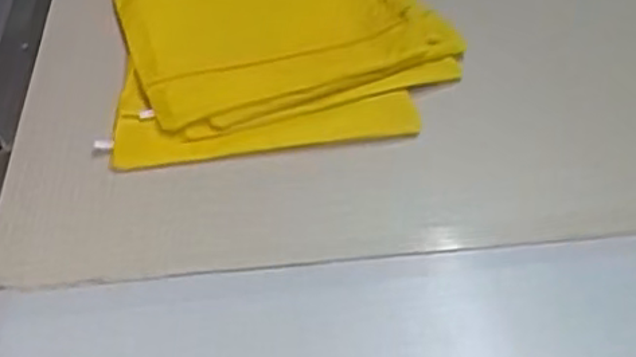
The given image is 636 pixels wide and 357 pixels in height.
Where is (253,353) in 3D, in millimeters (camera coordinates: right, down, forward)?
(-43, 117, 535)

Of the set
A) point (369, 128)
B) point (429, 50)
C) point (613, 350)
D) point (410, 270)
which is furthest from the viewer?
point (429, 50)

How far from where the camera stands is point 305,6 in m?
0.843

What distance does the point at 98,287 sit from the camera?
0.577 metres

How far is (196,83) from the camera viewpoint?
0.758 m

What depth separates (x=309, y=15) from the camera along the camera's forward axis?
830mm

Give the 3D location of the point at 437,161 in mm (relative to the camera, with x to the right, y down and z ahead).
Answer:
(98, -14, 679)

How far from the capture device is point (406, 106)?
73.0cm

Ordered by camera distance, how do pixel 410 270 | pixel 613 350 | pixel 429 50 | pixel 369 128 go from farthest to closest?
pixel 429 50, pixel 369 128, pixel 410 270, pixel 613 350

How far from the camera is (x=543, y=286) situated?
0.578 meters

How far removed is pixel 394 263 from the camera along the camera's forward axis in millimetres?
604

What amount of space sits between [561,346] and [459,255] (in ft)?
0.331

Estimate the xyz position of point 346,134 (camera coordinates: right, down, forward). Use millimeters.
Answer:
(24, -38, 703)

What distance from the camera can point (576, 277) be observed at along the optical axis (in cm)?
58.6

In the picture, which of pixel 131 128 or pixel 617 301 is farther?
pixel 131 128

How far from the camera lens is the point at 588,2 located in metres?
0.837

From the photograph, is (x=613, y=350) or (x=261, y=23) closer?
(x=613, y=350)

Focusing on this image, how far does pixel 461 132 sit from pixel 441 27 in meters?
0.141

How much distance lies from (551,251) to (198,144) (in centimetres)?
29.9

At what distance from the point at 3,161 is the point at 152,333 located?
0.834 ft

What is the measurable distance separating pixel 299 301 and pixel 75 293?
0.164 meters

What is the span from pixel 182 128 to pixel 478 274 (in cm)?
28.6

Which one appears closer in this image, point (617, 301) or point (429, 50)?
point (617, 301)
